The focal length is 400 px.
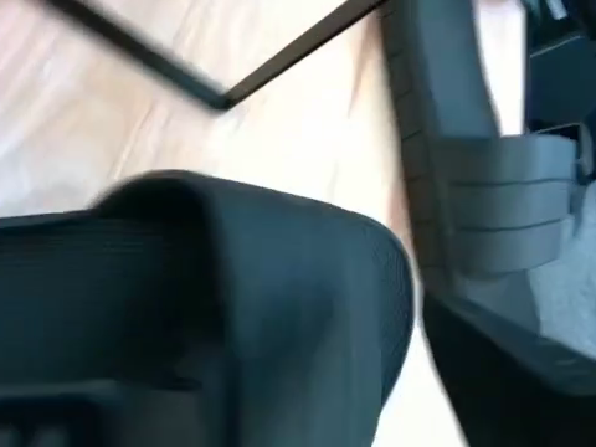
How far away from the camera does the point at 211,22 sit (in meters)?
0.163

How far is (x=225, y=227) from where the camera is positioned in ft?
0.310

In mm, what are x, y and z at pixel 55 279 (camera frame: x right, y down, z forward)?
(-63, 15, 104)

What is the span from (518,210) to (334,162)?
0.112 meters

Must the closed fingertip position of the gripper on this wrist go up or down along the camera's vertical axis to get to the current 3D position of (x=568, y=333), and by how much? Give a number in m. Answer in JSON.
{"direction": "down", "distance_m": 0.163}

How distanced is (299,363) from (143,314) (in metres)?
0.047

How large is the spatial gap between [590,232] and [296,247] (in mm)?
735

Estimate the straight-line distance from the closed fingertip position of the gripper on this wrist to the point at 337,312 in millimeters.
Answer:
15

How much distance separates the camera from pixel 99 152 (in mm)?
127

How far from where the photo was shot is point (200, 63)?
157 millimetres

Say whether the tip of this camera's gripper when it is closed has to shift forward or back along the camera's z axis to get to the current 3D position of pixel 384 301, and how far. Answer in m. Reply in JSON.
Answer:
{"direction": "forward", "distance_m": 0.042}

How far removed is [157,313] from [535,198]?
21.0 cm

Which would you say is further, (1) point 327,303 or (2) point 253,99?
(2) point 253,99

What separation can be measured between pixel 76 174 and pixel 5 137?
0.019 m

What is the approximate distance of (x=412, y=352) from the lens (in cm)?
20.8

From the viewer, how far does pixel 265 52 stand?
0.180 meters

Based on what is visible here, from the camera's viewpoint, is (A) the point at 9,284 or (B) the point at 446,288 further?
(B) the point at 446,288

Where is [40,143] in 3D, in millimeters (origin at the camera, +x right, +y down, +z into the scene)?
(-74, -23, 117)

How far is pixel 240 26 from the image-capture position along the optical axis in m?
0.172

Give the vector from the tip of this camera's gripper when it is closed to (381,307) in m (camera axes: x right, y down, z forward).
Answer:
(0.019, 0.011, 0.041)

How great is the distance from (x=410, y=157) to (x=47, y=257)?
192 mm

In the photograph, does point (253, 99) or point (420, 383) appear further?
point (420, 383)

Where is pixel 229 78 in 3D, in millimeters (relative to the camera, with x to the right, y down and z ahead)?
(-28, -59, 165)

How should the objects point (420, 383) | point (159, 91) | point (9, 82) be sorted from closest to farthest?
point (9, 82) < point (159, 91) < point (420, 383)

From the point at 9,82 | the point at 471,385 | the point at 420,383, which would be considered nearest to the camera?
the point at 471,385

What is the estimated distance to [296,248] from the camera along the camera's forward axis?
0.110 meters

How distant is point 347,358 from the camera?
0.126 metres
